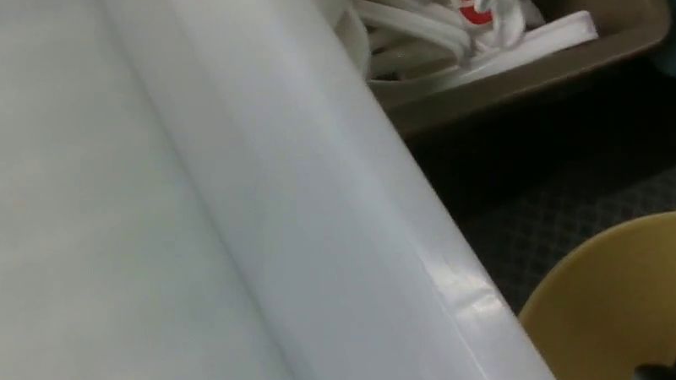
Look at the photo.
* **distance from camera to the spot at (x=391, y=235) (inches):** 9.1
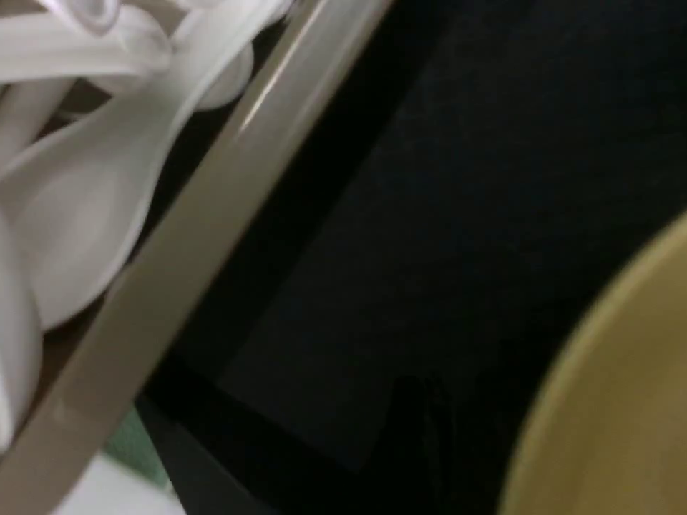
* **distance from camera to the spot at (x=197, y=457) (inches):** 7.9
